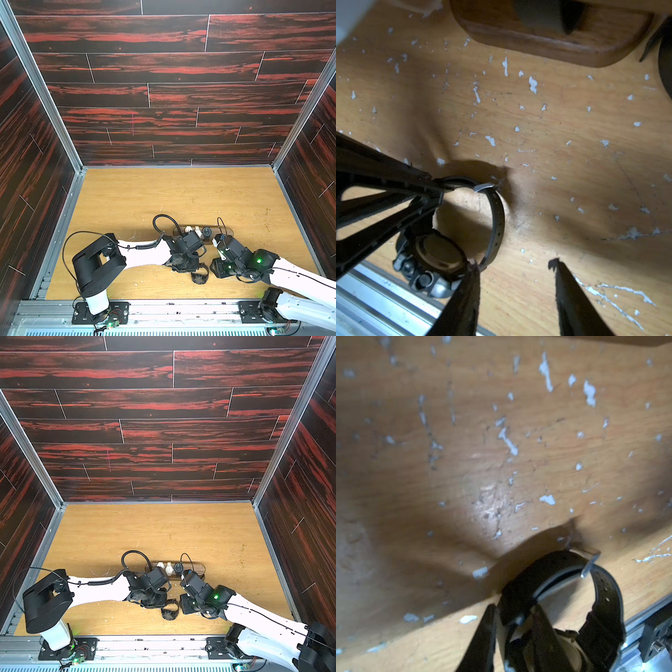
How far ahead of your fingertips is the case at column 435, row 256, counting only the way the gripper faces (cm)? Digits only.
3.0

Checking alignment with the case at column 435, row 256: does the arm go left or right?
left

